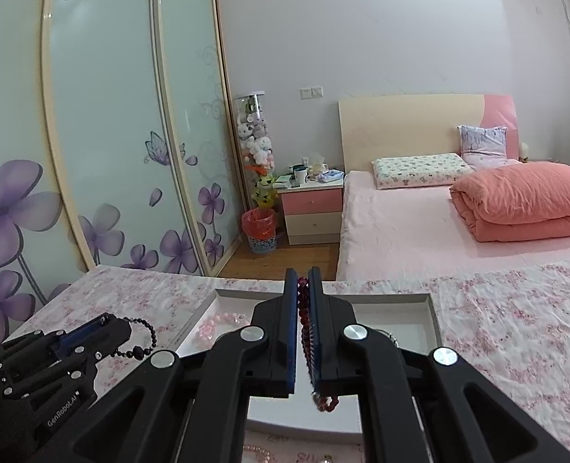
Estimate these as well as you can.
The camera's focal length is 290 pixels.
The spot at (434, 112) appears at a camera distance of 1.8 m.
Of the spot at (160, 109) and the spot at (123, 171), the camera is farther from the spot at (160, 109).
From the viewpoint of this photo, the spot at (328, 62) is 1.9 m away.
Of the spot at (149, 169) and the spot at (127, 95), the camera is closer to the spot at (127, 95).
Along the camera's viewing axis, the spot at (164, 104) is 1.4 m out.
